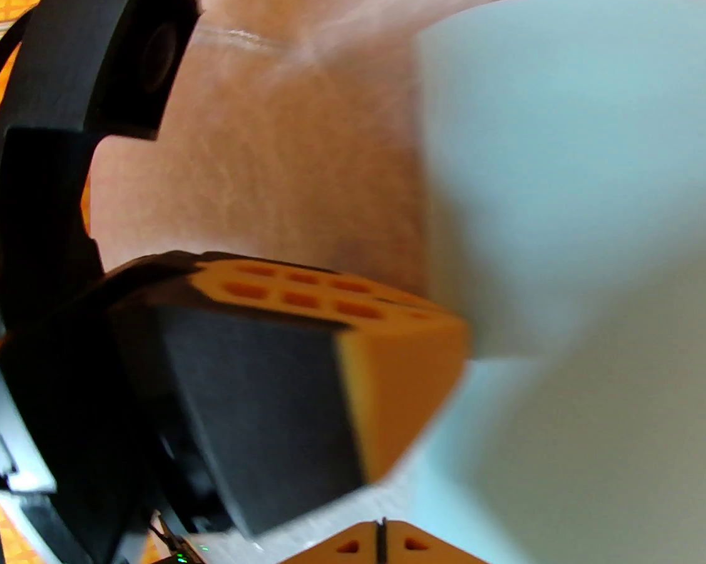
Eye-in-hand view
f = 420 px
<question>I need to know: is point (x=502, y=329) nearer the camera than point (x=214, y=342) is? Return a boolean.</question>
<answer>false</answer>
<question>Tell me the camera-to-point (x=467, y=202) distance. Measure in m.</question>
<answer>0.098 m</answer>
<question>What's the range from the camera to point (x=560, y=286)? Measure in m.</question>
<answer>0.083 m</answer>
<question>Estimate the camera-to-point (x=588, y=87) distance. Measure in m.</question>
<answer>0.072 m</answer>
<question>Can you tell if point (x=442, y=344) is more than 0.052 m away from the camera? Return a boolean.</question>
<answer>true</answer>
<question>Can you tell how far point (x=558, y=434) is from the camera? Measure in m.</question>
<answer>0.085 m</answer>
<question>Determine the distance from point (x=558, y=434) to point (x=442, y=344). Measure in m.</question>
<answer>0.037 m</answer>
